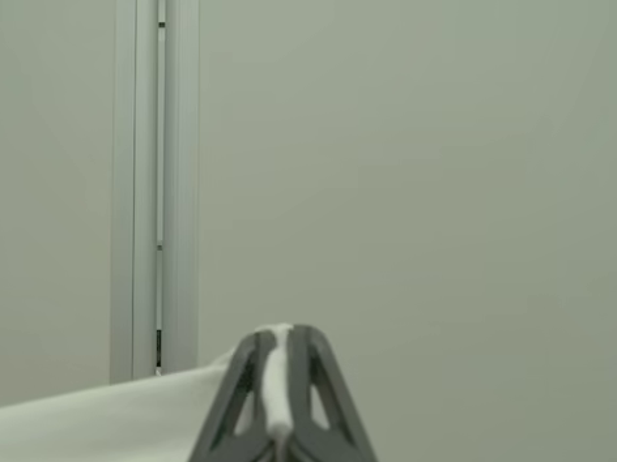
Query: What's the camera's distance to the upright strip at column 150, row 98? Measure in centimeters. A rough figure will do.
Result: 48 centimeters
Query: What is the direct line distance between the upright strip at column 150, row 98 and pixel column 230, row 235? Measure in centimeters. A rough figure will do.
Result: 12 centimeters
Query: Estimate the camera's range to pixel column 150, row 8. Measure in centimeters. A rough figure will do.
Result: 49 centimeters
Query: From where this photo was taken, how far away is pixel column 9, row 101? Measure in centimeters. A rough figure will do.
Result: 50 centimeters
